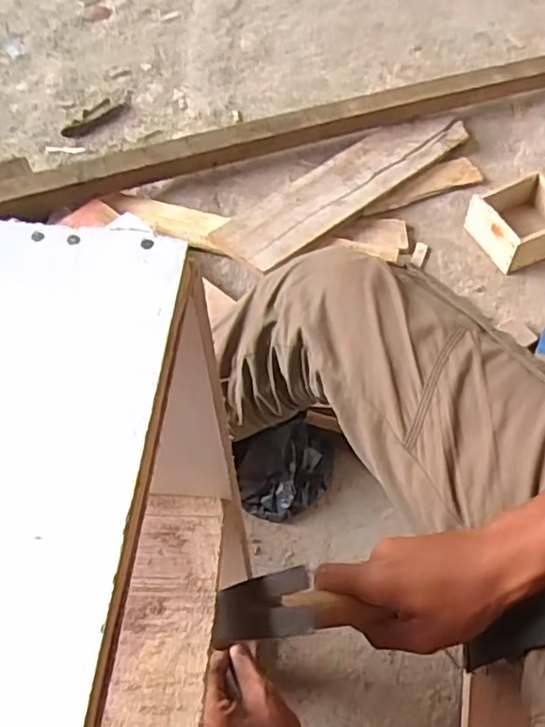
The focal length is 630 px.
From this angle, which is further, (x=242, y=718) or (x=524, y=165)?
(x=524, y=165)

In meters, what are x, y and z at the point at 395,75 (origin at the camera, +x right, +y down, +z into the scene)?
(0.249, -0.573, 1.291)

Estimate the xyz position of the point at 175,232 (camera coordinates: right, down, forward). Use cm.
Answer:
(-15.5, -20.9, 105.2)

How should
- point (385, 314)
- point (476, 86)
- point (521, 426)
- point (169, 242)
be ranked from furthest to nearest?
point (476, 86) → point (385, 314) → point (521, 426) → point (169, 242)

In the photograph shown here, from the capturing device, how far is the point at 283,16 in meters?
1.40

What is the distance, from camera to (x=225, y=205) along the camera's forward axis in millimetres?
1071

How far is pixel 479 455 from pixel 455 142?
846 millimetres

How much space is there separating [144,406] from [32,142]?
1.15 meters

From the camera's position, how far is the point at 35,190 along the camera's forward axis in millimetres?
1013

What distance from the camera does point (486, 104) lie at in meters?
1.19

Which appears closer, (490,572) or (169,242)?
(169,242)

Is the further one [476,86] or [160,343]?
[476,86]

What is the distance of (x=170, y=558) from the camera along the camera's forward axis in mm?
346

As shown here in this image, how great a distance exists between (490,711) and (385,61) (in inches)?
48.32

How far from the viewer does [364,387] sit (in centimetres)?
52.5

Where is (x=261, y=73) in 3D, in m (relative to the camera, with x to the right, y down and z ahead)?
(-0.019, -0.564, 1.285)

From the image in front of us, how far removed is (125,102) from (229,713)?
114.1 cm

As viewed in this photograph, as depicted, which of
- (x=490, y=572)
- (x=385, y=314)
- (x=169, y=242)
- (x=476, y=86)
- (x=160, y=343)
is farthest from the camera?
(x=476, y=86)

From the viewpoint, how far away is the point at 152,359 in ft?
0.62

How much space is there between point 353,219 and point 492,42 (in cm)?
66.5

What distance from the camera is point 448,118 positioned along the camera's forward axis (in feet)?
3.83

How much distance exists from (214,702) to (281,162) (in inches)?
35.84

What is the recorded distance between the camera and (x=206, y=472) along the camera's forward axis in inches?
14.64
